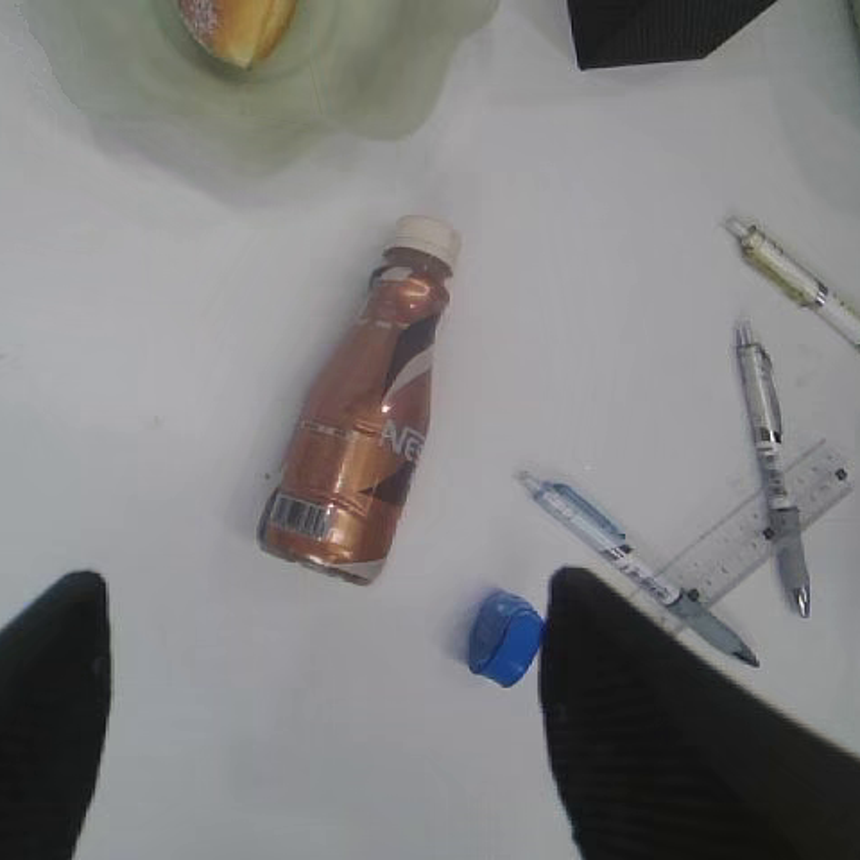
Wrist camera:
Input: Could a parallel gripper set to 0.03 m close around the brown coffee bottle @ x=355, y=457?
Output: No.
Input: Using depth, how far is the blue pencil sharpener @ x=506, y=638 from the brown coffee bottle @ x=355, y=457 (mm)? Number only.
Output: 108
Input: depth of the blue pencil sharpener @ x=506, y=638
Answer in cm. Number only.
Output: 38.8
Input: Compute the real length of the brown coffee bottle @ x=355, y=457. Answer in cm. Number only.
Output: 16.2
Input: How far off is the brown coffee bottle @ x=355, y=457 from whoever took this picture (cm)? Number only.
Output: 36.4
